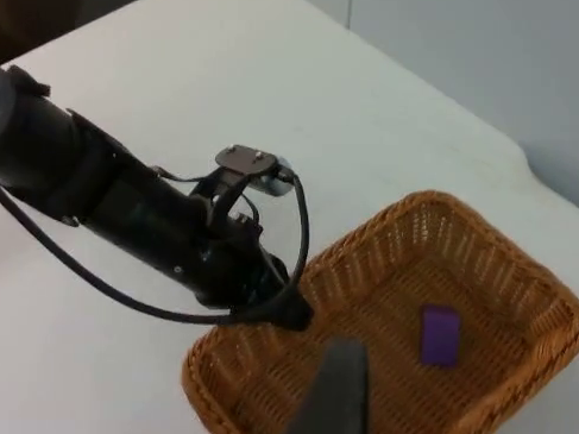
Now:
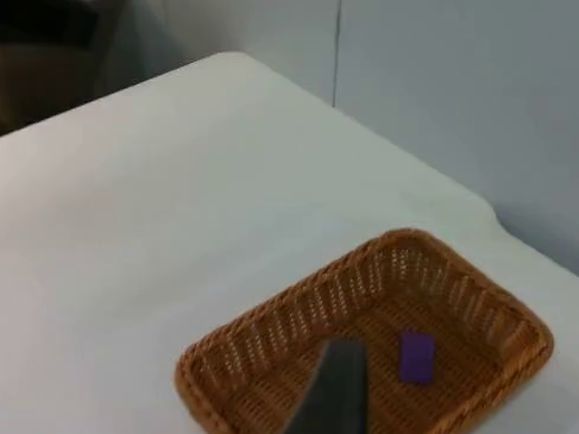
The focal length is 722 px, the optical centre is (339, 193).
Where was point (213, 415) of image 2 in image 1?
[224, 422]
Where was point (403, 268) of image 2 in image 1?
[425, 233]
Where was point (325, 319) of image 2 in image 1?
[341, 296]
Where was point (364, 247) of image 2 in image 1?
[382, 215]
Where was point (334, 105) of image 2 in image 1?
[349, 26]
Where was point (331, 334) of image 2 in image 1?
[348, 312]
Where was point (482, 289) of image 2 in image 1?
[511, 261]
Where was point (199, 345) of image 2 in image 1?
[206, 340]
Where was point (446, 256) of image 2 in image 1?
[472, 223]
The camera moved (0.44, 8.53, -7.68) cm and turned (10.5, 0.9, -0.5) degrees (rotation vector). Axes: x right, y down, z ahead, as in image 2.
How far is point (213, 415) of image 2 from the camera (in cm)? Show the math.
In image 1: (224, 422)
Lens distortion: small
With the camera's turn undone = (224, 422) rotated by (-10.5, -0.9, 0.5) degrees = (200, 578)
Disparity in y = 578 - 415 = 163 px
Pixels from centre = 578 - 193 = 385 px
Depth = (focal length * move down - pixels from centre * move ahead) / disparity = (722 * 8.53 - 385 * (-7.68)) / 163 = (6158.66 - (-2956.8)) / 163 = 9115.46 / 163 = 55.9 cm
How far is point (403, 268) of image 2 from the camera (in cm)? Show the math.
In image 1: (425, 233)
Lens distortion: small
With the camera's turn undone = (425, 233) rotated by (-10.5, -0.9, 0.5) degrees = (415, 369)
Disparity in y = 369 - 268 = 101 px
Pixels from centre = 369 - 193 = 176 px
Depth = (focal length * move down - pixels from centre * move ahead) / disparity = (722 * 8.53 - 176 * (-7.68)) / 101 = (6158.66 - (-1351.68)) / 101 = 7510.34 / 101 = 74.4 cm
